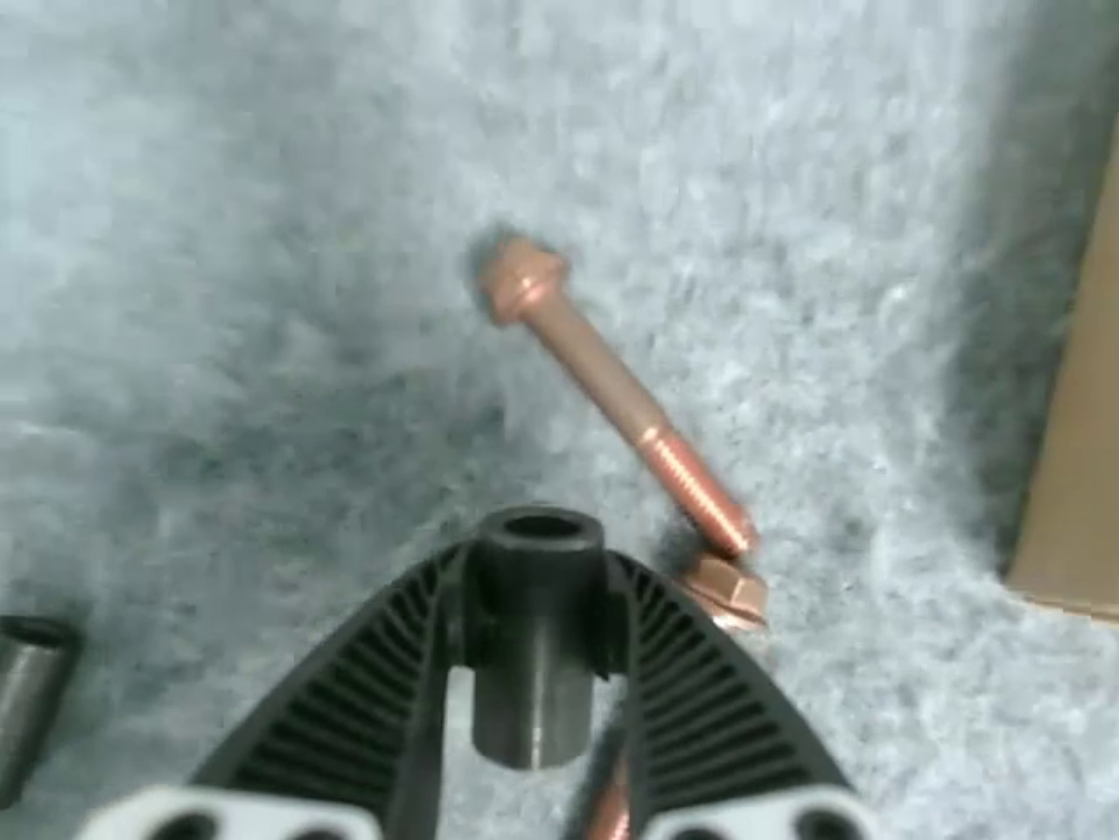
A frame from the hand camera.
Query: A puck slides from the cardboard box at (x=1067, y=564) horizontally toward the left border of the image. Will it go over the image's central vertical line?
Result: yes
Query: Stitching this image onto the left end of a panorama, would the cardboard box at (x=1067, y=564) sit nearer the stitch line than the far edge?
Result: yes
